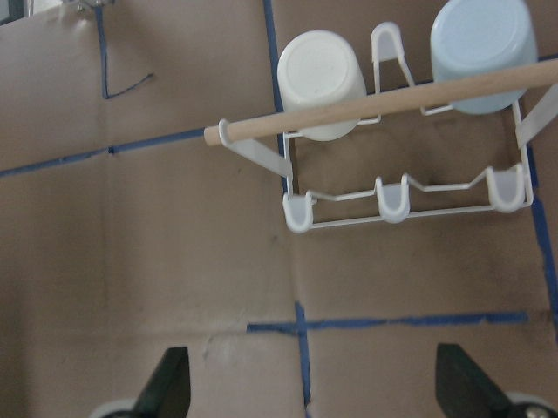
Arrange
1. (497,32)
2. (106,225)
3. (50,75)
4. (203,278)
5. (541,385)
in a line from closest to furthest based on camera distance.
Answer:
(497,32), (541,385), (203,278), (106,225), (50,75)

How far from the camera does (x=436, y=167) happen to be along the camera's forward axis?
0.406 meters

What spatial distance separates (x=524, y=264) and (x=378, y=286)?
0.135 metres

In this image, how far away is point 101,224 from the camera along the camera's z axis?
20.79 inches

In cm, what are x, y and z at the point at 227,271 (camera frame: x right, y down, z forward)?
(-6.1, 7.2, 46.7)

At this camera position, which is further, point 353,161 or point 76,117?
point 76,117

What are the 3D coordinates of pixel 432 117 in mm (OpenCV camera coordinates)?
(153, -92, 411)

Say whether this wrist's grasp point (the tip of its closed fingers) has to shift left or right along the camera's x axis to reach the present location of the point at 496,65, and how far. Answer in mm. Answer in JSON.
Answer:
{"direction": "right", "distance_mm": 135}

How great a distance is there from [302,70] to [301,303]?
24.4 centimetres

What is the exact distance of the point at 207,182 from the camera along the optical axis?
486mm

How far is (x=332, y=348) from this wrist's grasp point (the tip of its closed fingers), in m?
0.280

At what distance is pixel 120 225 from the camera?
51.8 cm

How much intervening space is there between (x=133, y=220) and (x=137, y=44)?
234 millimetres

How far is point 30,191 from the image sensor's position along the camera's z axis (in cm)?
57.1

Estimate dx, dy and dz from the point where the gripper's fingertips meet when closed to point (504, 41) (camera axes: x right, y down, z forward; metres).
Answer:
(0.140, -0.172, 0.114)

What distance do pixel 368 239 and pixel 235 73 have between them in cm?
25.2

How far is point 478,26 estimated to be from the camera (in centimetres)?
28.2

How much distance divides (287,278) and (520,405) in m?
0.346

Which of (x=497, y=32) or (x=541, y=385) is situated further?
(x=541, y=385)

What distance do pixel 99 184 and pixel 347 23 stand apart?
36.7 cm

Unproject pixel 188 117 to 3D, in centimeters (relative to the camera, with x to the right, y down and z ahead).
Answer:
(-11.4, -11.3, 50.2)

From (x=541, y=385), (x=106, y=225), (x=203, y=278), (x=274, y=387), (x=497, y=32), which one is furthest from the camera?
(x=106, y=225)

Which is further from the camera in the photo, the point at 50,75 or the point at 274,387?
the point at 50,75

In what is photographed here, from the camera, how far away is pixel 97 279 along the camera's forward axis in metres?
0.522

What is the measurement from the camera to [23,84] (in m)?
0.596

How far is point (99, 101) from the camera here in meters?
0.548

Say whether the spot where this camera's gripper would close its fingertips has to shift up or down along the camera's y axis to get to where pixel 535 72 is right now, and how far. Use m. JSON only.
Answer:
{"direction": "up", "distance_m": 0.135}
